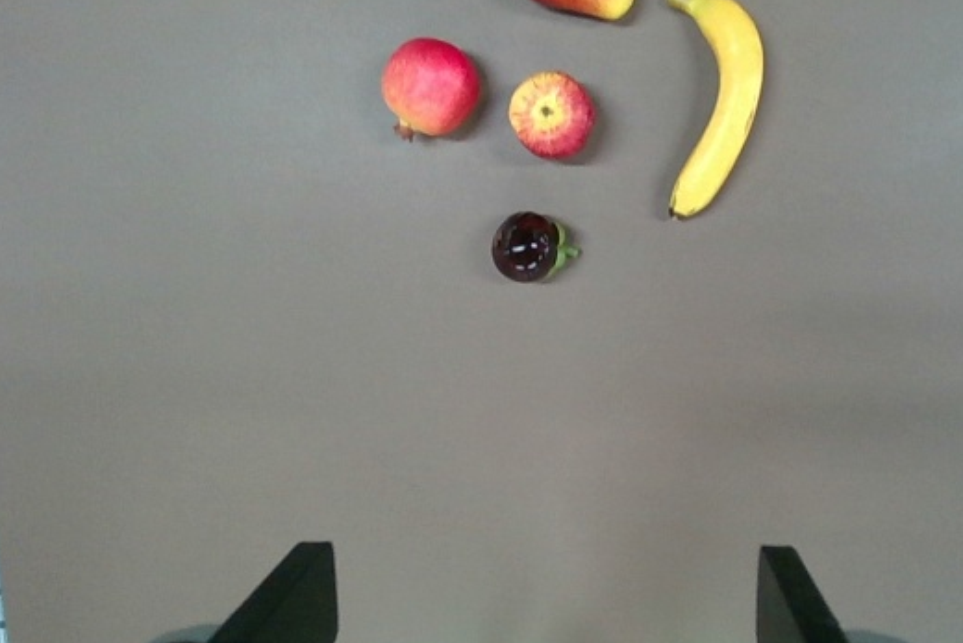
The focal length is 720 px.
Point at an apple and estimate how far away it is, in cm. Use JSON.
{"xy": [550, 113], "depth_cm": 57.9}
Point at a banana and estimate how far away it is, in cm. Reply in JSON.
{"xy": [726, 26], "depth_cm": 57.8}
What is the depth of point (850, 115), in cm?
61.8
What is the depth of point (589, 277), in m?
0.663
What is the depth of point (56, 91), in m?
0.675
